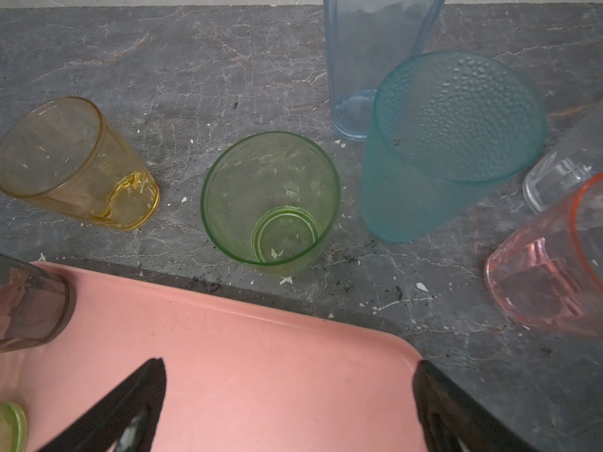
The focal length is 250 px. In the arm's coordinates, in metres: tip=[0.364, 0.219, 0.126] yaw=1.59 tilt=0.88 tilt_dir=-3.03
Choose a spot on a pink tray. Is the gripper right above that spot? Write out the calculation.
Pink tray: pixel (280, 380)
Spot straight below the gripper: (302, 355)
Offset right in the picture ≈ -0.017 m
Offset up in the picture ≈ -0.017 m
Picture right, in the arm's axes = (cos(yaw), sin(yaw)) = (cos(1.59), sin(1.59)) = (-0.019, 1.000)
Picture up, in the arm's axes = (-sin(yaw), cos(yaw)) = (-1.000, -0.019)
Move = offset right × picture right + offset up × picture up = -0.017 × (-0.019, 1.000) + (-0.017) × (-1.000, -0.019) = (0.017, -0.017) m
Target = tip + move = (0.364, 0.219) + (0.017, -0.017) = (0.381, 0.202) m
Length of the move = √(0.017² + (-0.017)²) = 0.024 m
Lined up (within 0.02 m)? 0.024 ≥ 0.02, so no
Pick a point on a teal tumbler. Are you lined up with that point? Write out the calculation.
Teal tumbler: pixel (423, 190)
Spot straight below the gripper: (302, 355)
Offset right in the picture ≈ 0.069 m
Offset up in the picture ≈ 0.074 m
Picture right, in the arm's axes = (cos(yaw), sin(yaw)) = (cos(1.59), sin(1.59)) = (-0.019, 1.000)
Picture up, in the arm's axes = (-sin(yaw), cos(yaw)) = (-1.000, -0.019)
Move = offset right × picture right + offset up × picture up = 0.069 × (-0.019, 1.000) + 0.074 × (-1.000, -0.019) = (-0.075, 0.068) m
Target = tip + move = (0.364, 0.219) + (-0.075, 0.068) = (0.289, 0.287) m
Length of the move = √((-0.075)² + 0.068²) = 0.101 m
Lined up (within 0.02 m)? 0.101 ≥ 0.02, so no
